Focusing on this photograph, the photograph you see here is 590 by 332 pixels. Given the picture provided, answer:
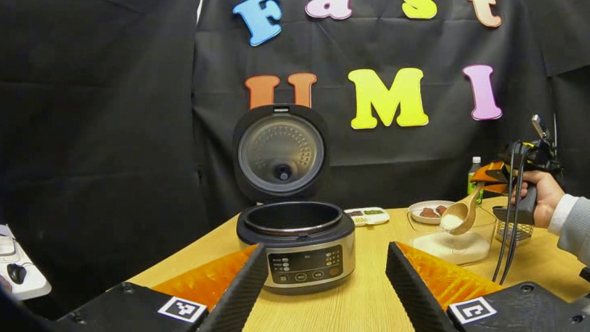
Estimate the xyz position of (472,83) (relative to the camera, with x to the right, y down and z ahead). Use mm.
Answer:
(833, -429, 940)

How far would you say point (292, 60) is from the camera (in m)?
1.126

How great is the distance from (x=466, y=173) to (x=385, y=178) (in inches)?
15.83

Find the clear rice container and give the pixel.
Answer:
(459, 245)

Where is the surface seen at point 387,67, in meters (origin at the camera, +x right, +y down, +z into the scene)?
(0.421, -0.519, 1.055)

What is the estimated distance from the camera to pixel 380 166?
1092 mm

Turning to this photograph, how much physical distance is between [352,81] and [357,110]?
15.8 centimetres

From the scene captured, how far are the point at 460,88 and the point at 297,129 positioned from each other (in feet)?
2.982

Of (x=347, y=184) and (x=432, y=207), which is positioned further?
(x=347, y=184)

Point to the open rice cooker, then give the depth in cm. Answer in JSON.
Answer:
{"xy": [295, 245], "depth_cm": 41.2}

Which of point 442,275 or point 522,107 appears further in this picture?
point 522,107

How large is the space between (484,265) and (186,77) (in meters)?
1.393

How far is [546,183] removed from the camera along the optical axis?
27.8 cm

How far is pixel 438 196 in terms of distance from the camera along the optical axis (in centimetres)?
104.9

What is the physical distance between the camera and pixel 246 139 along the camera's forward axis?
0.592 meters

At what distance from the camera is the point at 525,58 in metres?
0.820

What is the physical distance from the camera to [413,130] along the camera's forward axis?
1.050 meters

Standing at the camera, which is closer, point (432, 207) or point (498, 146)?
point (432, 207)

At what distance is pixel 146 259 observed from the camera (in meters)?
0.921
